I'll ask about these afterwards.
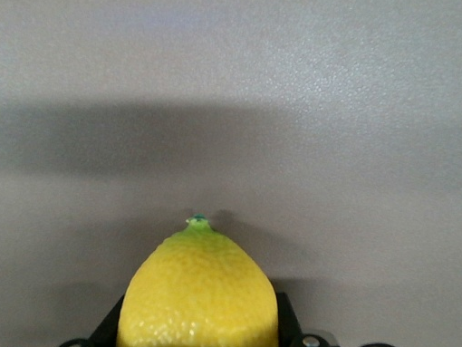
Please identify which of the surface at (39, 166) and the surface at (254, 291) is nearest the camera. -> surface at (254, 291)
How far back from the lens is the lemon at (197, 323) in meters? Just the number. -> 0.106
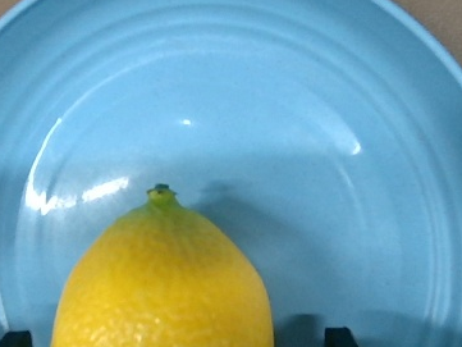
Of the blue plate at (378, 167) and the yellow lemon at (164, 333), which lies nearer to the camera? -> yellow lemon
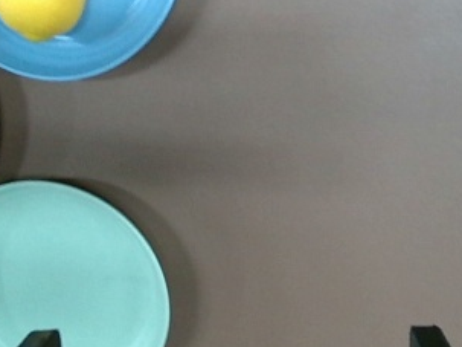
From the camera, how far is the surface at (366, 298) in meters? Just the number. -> 0.470
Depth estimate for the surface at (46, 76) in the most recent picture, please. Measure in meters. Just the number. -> 0.435
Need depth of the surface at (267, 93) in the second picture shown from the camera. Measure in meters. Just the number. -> 0.162
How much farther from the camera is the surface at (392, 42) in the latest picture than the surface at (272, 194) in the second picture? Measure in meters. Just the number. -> 0.248
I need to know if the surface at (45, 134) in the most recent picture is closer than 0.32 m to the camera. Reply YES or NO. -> NO
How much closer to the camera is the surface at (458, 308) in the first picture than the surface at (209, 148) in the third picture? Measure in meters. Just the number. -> 0.304
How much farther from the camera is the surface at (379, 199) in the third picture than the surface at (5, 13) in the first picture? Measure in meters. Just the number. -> 0.311
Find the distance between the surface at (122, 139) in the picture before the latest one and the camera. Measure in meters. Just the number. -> 0.172
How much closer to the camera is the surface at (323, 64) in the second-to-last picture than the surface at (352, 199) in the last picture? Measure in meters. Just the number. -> 0.292
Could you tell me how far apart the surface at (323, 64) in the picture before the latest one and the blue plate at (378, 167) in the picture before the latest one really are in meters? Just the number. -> 0.037
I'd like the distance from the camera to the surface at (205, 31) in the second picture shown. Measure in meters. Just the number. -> 0.163
